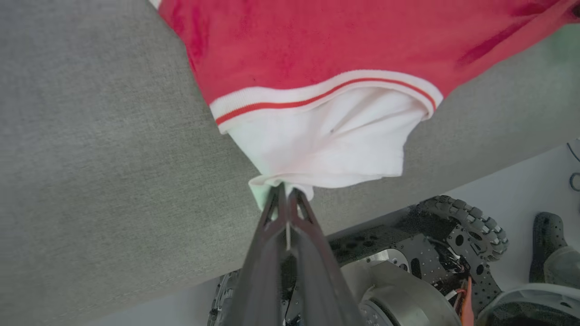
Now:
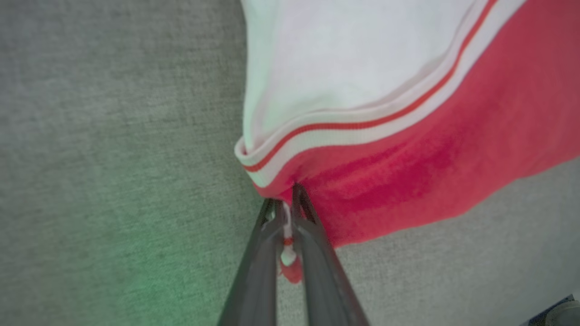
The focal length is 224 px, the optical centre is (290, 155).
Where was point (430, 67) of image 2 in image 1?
out of view
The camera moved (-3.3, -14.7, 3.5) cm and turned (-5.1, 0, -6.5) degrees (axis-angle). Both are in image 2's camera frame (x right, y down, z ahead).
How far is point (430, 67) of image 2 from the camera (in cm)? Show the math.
Match in image 1: out of view, so can't triangulate
Depth by eye ≈ 9.2 cm
